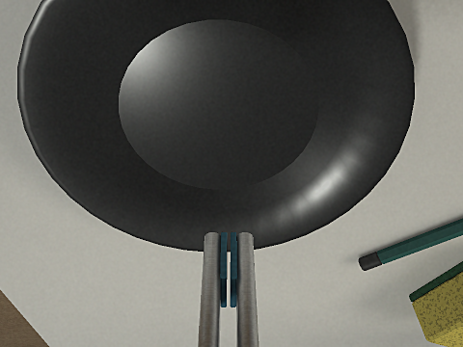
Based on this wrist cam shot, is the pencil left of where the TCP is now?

no

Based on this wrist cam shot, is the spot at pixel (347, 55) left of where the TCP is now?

no

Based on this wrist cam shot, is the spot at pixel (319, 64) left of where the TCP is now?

no

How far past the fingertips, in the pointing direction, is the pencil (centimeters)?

8.3

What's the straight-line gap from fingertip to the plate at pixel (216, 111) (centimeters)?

8.4

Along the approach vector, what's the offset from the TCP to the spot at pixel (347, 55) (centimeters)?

7.7

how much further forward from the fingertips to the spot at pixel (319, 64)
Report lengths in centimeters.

8.3

